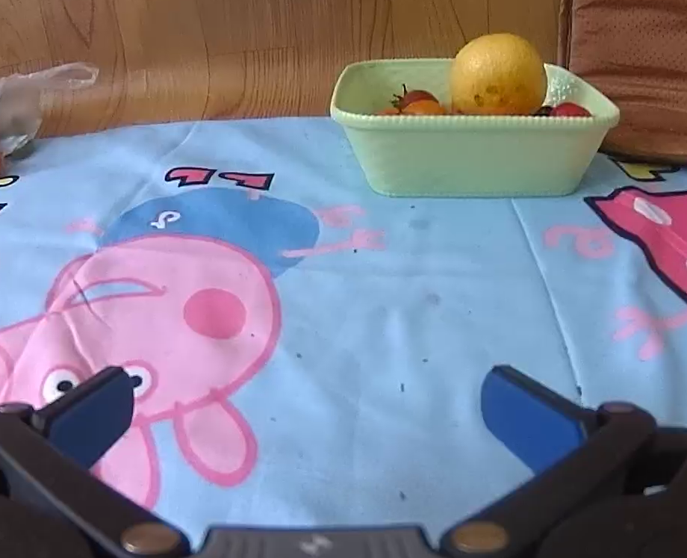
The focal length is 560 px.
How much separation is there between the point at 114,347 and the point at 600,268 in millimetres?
232

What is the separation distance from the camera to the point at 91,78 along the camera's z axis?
485 millimetres

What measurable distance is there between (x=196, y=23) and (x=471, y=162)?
32.6 cm

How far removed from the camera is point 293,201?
1.090 ft

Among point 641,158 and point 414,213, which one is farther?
point 641,158

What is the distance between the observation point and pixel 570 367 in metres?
0.21

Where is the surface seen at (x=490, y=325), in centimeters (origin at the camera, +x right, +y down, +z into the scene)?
(6.2, 2.0, 23.0)

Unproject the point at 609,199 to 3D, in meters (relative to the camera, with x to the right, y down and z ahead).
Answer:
(0.163, -0.046, 0.310)

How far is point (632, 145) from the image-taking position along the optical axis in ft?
1.19

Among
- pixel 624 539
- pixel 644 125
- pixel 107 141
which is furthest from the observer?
pixel 107 141

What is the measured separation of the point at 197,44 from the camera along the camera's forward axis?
49.0cm

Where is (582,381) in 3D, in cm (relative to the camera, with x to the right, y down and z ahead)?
(9.3, 4.0, 19.9)

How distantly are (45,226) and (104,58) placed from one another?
26.6 cm

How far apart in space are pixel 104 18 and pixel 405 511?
524 millimetres

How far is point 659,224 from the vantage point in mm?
279

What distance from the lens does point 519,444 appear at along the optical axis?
121mm

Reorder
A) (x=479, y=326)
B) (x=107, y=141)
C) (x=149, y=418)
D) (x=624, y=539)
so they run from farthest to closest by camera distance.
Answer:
(x=107, y=141)
(x=479, y=326)
(x=149, y=418)
(x=624, y=539)

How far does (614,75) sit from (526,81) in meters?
0.19

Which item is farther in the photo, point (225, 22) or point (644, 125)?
point (225, 22)

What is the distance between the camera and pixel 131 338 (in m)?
0.24

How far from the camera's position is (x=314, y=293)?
0.842 ft

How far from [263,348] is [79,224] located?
17.9 cm
